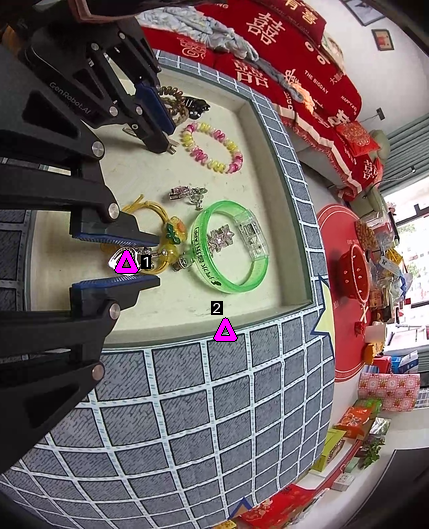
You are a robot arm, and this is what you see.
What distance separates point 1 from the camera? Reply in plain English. The z-distance from the camera to point 1 is 12.1 cm.
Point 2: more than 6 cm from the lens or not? Yes
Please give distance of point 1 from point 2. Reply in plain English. Measured point to point, point 1 and point 2 are 7.4 cm apart.
